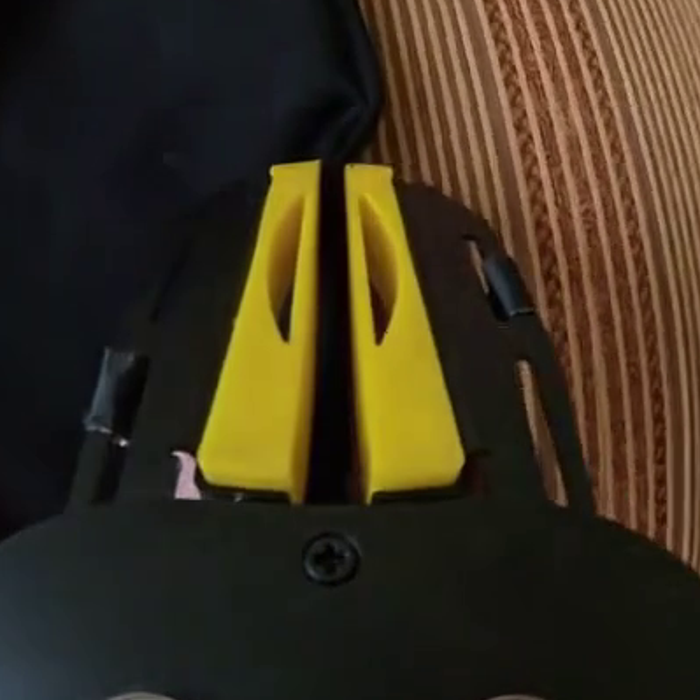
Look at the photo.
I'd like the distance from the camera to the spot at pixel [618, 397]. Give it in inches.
7.8 inches
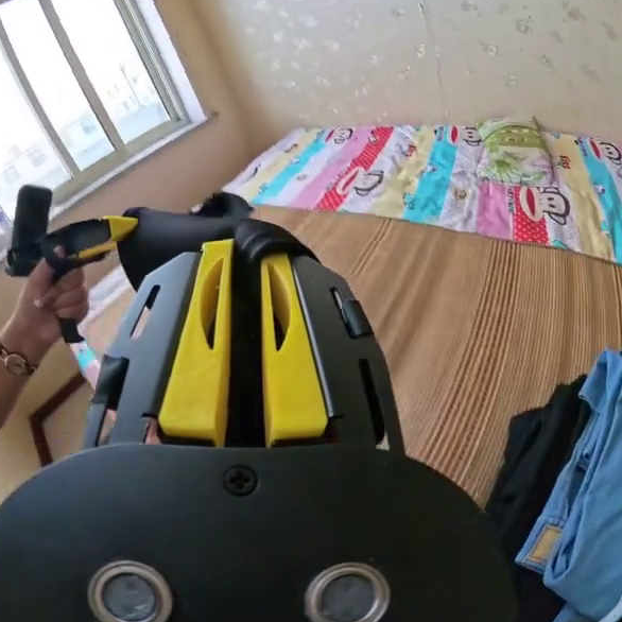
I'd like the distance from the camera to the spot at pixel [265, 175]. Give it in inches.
48.8 inches
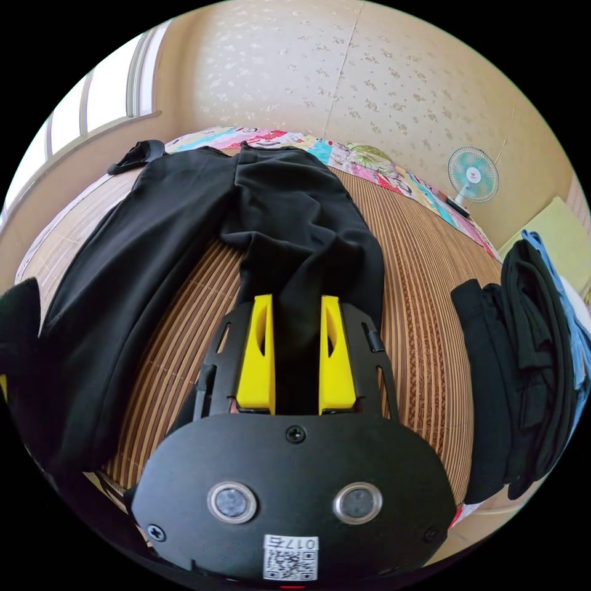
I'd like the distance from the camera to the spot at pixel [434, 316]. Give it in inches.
7.5 inches
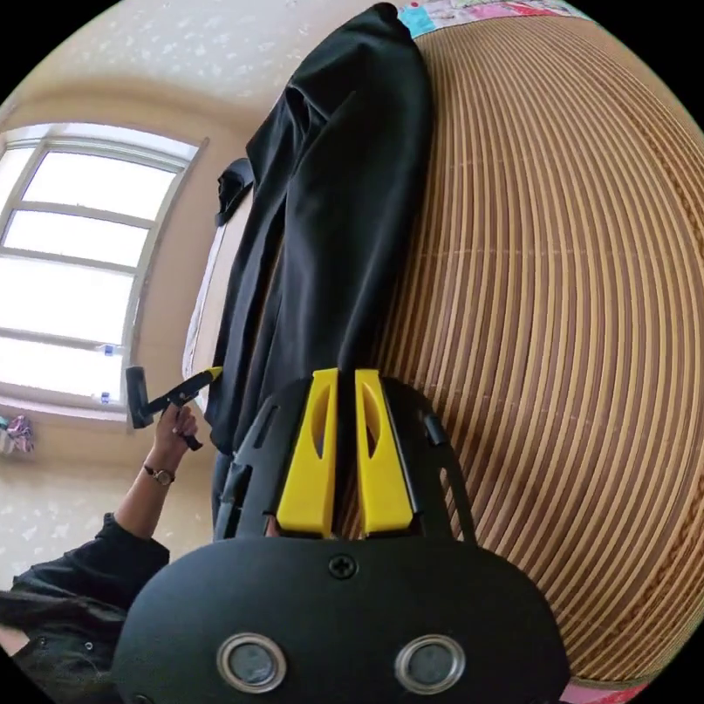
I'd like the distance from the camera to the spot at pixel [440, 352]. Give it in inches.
4.6 inches
